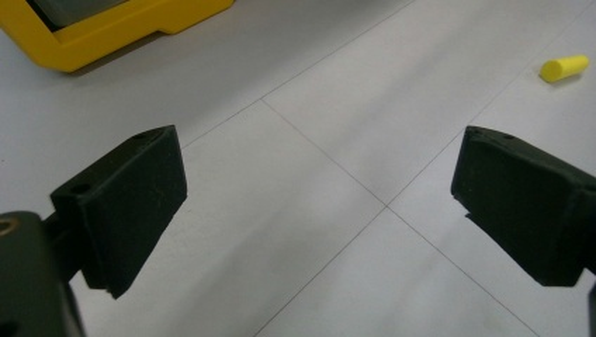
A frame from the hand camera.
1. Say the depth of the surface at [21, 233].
roughly 2.1 inches
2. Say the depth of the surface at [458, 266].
roughly 4.9 inches
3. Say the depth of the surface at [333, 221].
roughly 5.4 inches
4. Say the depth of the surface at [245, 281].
roughly 4.8 inches
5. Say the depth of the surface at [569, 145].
roughly 6.2 inches
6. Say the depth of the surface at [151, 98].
roughly 6.9 inches
